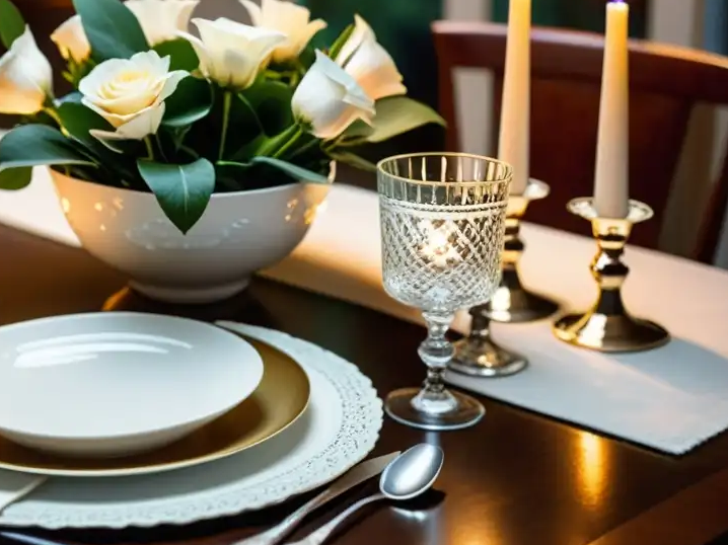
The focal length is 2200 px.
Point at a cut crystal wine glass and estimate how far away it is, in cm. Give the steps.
Pixel: (441, 262)
Edge pixels: (433, 429), (445, 155)
Size in the image = sqrt((445 - 433)^2 + (429 - 155)^2) = 274 px
True size ≈ 19.1 cm
Distance = focal length * true size / size in the image = 2200 * 19.1 / 274 = 153.4 cm
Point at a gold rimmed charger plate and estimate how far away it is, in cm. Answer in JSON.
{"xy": [176, 455], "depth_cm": 146.8}
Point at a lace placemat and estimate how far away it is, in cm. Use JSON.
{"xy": [180, 490], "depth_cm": 143.1}
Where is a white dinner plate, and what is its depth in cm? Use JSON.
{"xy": [97, 381], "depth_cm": 157.8}
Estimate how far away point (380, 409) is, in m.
1.544
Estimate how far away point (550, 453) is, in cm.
150.9
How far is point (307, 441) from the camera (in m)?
1.493
